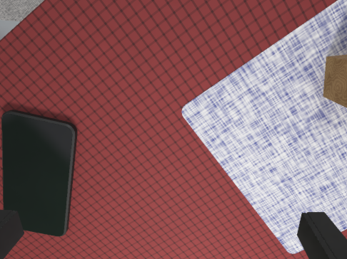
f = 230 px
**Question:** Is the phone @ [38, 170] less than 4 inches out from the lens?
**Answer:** no

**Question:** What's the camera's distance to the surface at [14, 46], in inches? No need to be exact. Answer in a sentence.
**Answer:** The range from the camera to the surface at [14, 46] is 9 inches.

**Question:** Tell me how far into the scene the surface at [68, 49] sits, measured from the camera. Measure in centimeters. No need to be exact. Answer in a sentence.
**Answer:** The surface at [68, 49] has a depth from the camera of 22 centimeters.

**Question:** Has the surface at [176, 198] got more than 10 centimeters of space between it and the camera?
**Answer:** yes

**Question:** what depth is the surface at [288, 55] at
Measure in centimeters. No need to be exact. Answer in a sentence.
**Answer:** The surface at [288, 55] lies at roughly 20 centimeters from the camera.

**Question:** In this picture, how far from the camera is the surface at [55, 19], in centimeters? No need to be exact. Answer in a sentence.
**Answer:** From the viewpoint of this photo, the surface at [55, 19] is 21 centimeters away.

